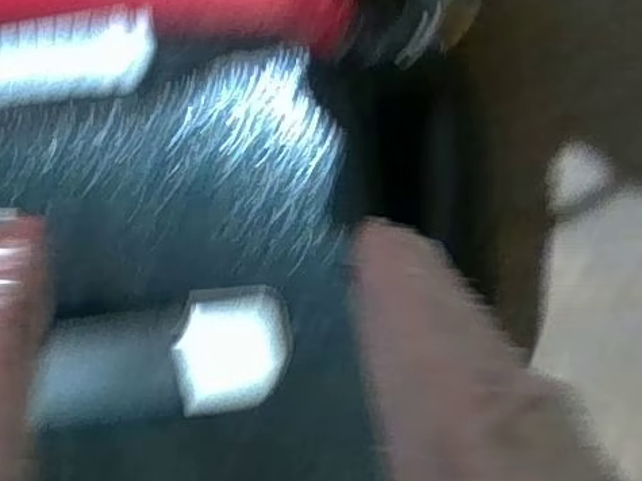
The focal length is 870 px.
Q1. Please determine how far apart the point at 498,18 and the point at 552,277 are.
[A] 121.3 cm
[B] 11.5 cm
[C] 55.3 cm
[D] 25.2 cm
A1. B

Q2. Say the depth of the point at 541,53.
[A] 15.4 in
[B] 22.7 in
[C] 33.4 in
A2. A

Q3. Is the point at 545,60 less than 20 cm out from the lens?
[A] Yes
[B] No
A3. B

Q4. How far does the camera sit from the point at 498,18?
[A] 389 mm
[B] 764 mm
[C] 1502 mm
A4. A

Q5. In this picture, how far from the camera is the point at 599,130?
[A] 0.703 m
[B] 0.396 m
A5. B

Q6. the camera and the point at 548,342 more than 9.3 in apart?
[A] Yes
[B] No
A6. A

